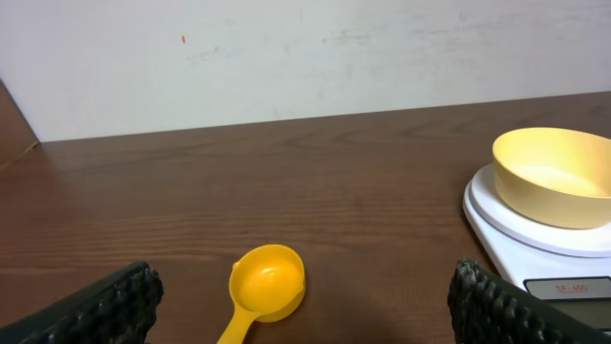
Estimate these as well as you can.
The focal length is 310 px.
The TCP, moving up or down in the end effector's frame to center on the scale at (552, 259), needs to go 4.2 inches down.
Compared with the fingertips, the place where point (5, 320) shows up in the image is lower.
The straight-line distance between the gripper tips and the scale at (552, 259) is 10.4 inches.
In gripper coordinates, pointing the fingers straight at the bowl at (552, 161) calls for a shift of 10.1 inches right and 2.3 inches down.
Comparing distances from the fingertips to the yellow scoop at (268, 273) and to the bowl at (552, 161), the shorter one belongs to the yellow scoop.
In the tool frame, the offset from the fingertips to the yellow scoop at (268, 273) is 1.4 inches left, 5.6 inches down and 5.9 inches forward.
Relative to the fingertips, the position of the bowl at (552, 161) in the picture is higher.
